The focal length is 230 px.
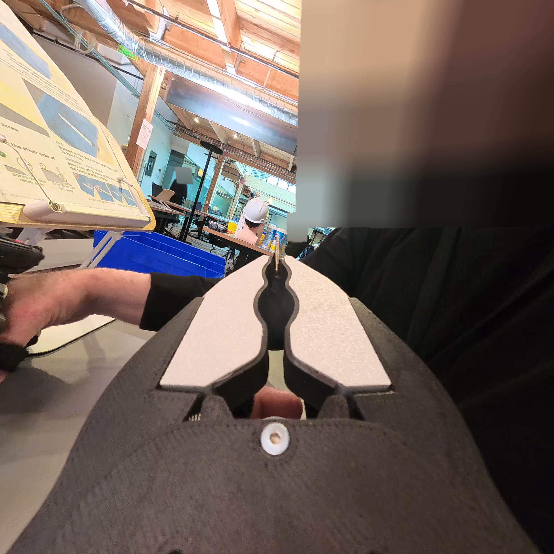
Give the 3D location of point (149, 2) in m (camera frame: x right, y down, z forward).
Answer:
(-1.772, -3.805, 3.218)

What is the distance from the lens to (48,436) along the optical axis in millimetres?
207

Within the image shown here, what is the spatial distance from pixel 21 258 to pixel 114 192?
0.760 ft

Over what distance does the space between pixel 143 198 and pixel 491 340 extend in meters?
0.607

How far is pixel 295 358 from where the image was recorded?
0.070m

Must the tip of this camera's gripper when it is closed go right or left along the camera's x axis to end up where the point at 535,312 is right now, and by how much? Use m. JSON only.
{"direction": "right", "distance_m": 0.199}

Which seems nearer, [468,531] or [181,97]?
[468,531]

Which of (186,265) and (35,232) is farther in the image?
(186,265)

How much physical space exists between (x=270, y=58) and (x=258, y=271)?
4924mm

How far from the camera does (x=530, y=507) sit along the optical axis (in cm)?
14.7

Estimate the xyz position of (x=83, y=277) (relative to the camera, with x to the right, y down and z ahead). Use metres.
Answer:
(-0.216, 0.000, 0.259)

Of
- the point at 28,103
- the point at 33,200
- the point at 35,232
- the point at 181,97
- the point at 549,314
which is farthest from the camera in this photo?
the point at 181,97

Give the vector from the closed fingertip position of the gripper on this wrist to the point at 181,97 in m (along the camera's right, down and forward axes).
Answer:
(-1.704, -3.179, 3.998)

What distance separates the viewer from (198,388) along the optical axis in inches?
2.45

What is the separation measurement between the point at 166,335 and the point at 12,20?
0.668 m

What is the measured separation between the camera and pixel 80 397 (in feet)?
0.826

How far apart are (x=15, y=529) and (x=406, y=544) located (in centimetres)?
25.5

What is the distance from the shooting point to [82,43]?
3.891 meters

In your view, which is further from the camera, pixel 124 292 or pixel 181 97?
pixel 181 97

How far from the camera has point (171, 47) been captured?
3493 millimetres

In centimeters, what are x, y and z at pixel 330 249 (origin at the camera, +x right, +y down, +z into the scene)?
(8.9, -4.6, 38.8)

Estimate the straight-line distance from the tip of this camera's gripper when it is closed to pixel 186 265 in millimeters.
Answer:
470

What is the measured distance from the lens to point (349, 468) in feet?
0.147

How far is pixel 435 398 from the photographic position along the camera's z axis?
0.198 ft

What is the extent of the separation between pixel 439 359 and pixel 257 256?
1835mm

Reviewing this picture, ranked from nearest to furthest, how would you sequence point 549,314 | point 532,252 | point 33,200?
point 549,314
point 532,252
point 33,200

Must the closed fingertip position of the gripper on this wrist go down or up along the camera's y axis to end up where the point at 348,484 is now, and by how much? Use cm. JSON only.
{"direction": "down", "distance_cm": 4.8}
